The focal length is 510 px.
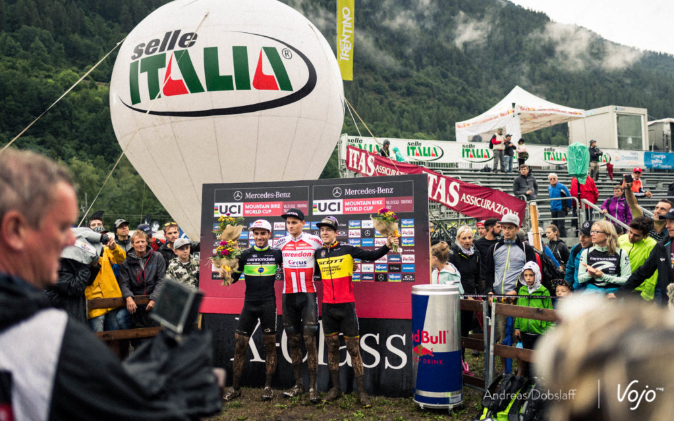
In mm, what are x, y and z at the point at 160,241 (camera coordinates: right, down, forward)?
(-3481, 617, 9974)

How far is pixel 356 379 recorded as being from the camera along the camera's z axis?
6.37 m

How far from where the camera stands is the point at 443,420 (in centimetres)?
561

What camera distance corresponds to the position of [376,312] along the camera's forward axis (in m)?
6.86

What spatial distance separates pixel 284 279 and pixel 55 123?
3102 inches

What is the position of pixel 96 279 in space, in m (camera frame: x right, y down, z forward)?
(-3.24, 0.93, 6.83)

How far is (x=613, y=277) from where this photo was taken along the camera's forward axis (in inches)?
240

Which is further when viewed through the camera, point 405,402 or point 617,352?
point 405,402

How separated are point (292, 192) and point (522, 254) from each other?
346 centimetres

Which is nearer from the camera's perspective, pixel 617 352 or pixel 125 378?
pixel 617 352

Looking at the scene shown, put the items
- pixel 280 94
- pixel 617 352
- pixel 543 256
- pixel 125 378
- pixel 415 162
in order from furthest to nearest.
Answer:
1. pixel 415 162
2. pixel 280 94
3. pixel 543 256
4. pixel 125 378
5. pixel 617 352

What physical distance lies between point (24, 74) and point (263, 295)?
84.8 meters

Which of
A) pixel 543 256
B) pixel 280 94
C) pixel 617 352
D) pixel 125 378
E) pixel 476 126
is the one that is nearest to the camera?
pixel 617 352

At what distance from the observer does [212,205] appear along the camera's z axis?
7885mm

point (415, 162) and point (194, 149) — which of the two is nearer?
point (194, 149)

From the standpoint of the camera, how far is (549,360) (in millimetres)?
1005

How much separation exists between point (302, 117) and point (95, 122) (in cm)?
7355

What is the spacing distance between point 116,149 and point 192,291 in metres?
81.0

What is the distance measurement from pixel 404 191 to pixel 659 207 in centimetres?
328

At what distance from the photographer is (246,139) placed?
1011 cm

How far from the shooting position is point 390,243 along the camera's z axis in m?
6.37

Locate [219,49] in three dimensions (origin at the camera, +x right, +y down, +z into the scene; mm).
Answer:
(-2240, -3076, 9662)

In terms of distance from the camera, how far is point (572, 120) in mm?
33292
